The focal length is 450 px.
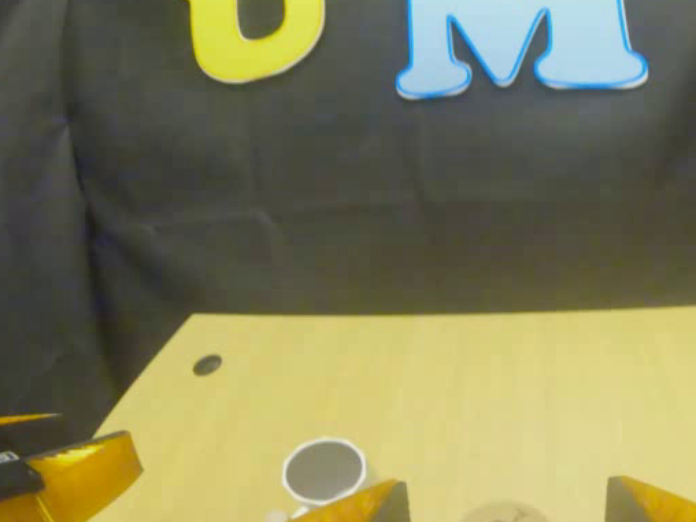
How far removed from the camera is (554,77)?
19.69 inches

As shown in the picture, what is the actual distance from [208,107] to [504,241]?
57.6 centimetres

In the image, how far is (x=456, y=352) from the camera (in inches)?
25.17

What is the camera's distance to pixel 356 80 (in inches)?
24.07

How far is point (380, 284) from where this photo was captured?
2.588ft

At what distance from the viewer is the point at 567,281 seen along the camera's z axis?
671 mm

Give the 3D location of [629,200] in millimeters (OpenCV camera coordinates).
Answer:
(420, -114, 563)

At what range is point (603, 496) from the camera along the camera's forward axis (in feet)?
1.086

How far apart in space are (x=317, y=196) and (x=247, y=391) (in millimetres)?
377

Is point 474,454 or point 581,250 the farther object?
point 581,250

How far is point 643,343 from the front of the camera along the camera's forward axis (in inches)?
20.61

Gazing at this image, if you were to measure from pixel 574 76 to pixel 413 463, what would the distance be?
607 mm

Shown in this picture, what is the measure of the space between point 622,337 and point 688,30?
54.3 centimetres

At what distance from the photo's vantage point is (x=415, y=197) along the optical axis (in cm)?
67.9

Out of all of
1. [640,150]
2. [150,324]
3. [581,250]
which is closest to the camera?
[640,150]

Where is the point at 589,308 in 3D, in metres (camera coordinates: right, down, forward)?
(0.424, 0.096, 0.685)

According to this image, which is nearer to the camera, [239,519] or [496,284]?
[239,519]

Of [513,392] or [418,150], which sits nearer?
[513,392]

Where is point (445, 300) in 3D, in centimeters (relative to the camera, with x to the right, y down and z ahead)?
(17.4, 8.1, 76.8)

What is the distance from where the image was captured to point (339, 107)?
642mm

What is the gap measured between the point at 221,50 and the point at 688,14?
71.7 cm

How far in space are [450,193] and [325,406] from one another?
0.405m

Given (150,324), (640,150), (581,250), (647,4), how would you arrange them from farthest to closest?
1. (150,324)
2. (581,250)
3. (640,150)
4. (647,4)
